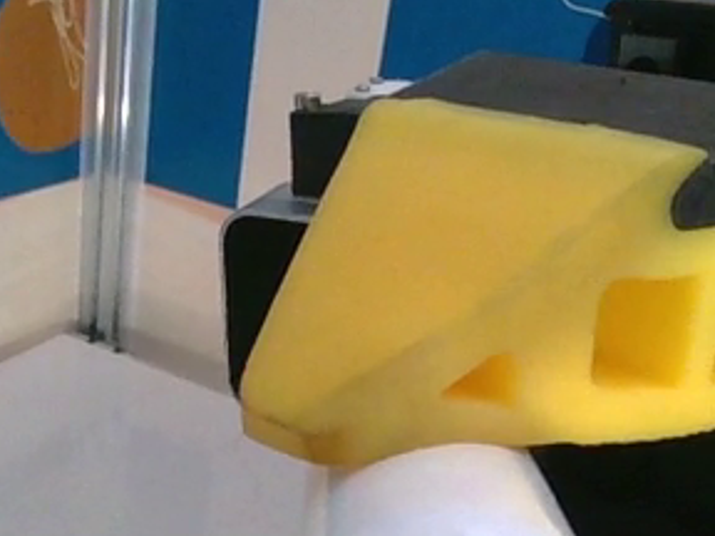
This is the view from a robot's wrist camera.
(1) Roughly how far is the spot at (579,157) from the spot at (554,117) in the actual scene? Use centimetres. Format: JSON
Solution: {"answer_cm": 0.7}
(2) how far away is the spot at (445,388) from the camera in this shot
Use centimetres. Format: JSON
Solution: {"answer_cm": 7.4}
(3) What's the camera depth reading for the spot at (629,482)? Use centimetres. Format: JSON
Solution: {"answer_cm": 15.3}
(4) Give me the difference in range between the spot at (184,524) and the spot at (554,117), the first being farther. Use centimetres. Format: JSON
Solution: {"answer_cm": 54.3}
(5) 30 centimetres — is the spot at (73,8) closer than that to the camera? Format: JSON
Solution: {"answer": false}
